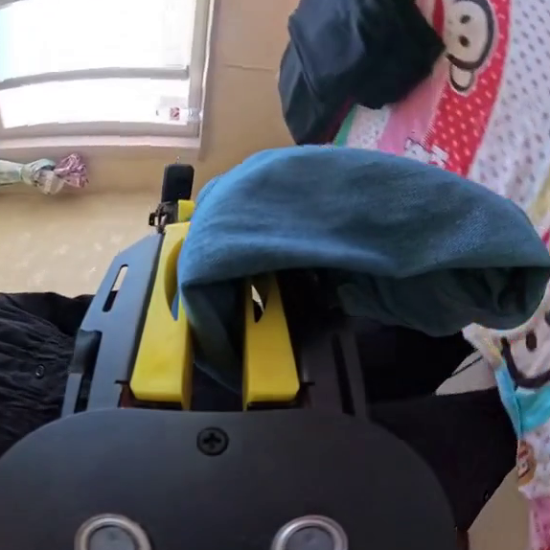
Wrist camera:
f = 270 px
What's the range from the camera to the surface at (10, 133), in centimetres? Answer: About 90.5 centimetres.
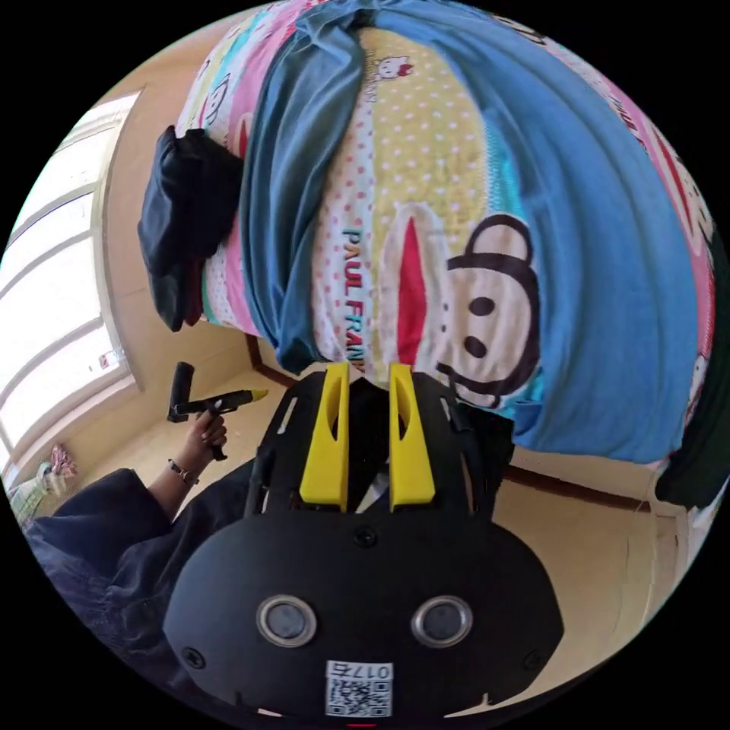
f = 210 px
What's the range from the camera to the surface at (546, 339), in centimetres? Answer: About 13.2 centimetres.
